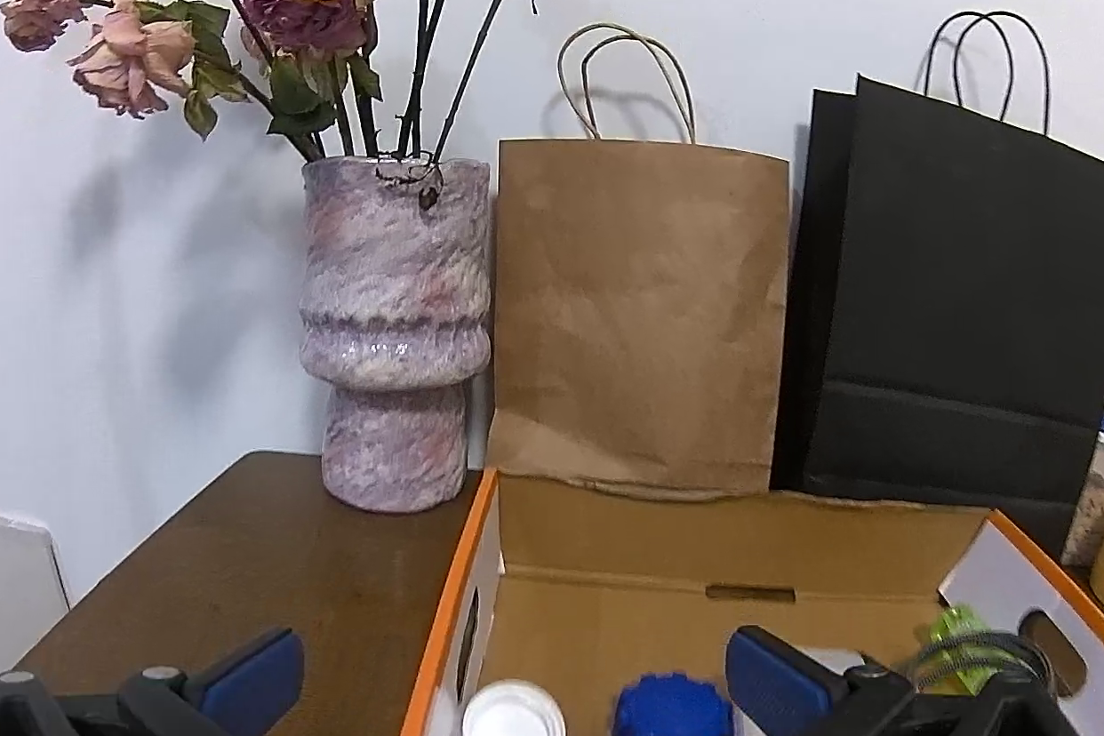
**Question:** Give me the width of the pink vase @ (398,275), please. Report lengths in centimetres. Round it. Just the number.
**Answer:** 12

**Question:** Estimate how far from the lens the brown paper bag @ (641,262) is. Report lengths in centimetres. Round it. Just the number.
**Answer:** 42

